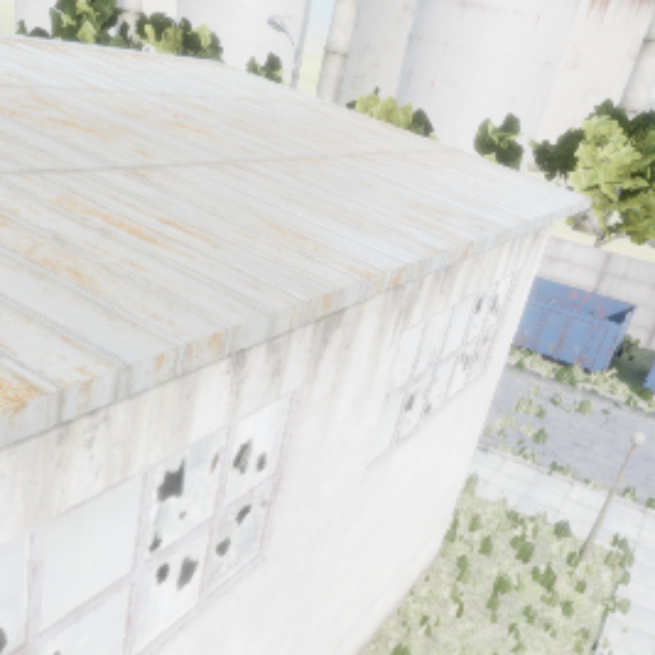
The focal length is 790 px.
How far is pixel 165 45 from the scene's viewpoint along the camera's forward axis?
51.0 m

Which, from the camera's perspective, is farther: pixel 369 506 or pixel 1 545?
pixel 369 506

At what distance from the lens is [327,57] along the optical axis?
74476mm

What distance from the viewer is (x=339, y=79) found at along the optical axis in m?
75.0

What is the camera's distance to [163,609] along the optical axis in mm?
13760

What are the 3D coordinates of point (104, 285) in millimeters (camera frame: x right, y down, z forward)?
(-1403, -238, 4888)

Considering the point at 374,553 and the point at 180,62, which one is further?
the point at 180,62

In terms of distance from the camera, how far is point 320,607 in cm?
1039

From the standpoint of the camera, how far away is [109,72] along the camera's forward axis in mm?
12664

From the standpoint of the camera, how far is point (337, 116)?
51.9ft

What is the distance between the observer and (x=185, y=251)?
19.6 feet

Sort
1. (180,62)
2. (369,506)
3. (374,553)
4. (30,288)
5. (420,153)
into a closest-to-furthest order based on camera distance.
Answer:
1. (30,288)
2. (369,506)
3. (374,553)
4. (420,153)
5. (180,62)

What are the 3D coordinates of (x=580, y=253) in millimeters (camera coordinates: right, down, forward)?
(11616, -3060, 39427)

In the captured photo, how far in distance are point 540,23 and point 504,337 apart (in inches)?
2383

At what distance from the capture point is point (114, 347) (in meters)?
4.16

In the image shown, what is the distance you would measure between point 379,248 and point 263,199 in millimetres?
1309

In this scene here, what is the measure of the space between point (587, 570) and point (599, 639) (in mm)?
2417

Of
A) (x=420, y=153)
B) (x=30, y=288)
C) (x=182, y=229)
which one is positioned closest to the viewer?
(x=30, y=288)

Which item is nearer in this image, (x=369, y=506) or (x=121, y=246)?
(x=121, y=246)

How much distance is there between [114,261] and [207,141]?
5.01 metres

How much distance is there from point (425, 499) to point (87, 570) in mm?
6629

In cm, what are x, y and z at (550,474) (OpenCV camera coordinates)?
(644, 443, 2329)

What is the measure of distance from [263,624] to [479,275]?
5.95m
